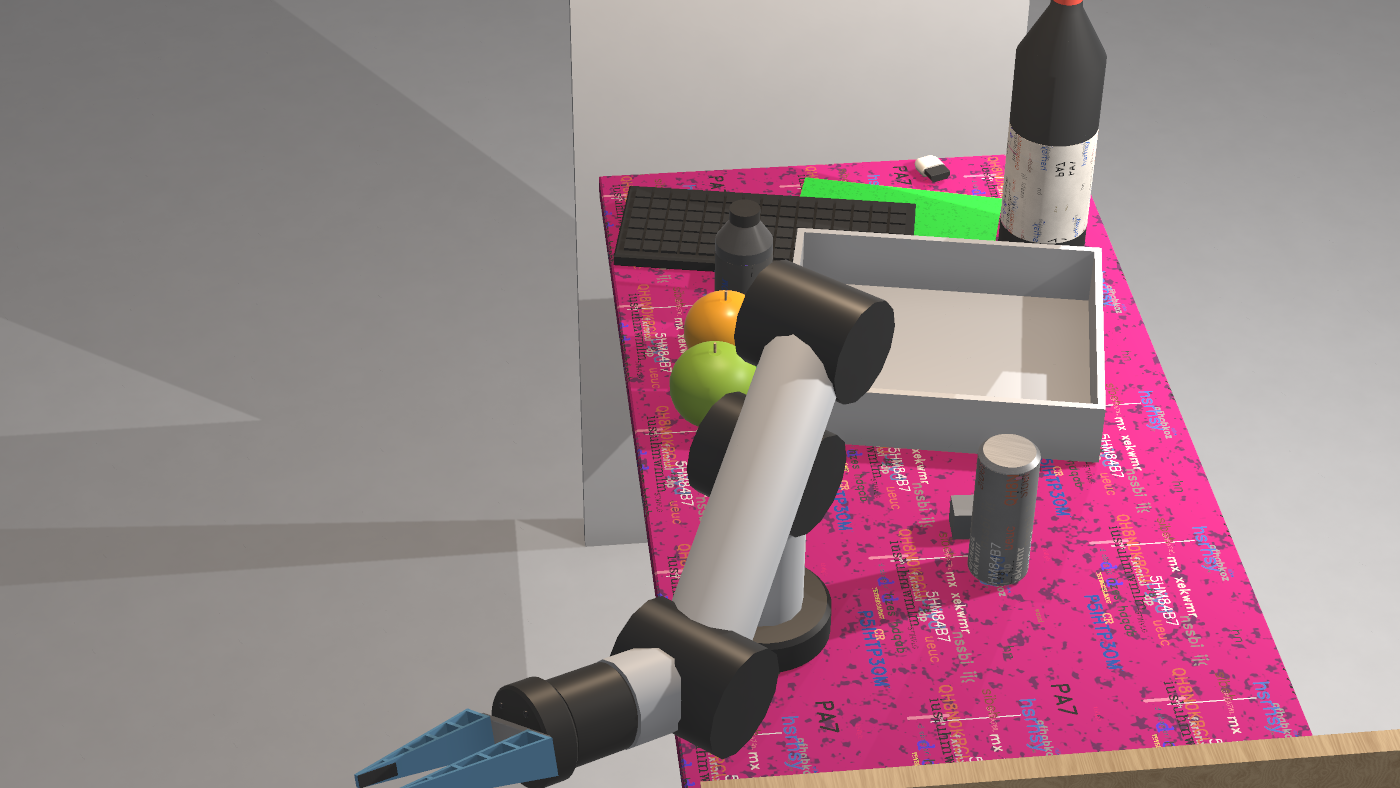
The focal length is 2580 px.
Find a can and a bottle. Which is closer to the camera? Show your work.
Can: pixel (1003, 509), depth ~ 218.3 cm
Bottle: pixel (742, 248), depth ~ 248.5 cm
Depths: 218.3 < 248.5
Closer: can
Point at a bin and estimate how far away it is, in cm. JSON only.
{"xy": [974, 341], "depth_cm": 251.2}
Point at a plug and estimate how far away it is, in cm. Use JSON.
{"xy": [932, 168], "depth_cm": 274.5}
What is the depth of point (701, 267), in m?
2.60
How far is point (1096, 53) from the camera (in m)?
2.48
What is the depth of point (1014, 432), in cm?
236.1
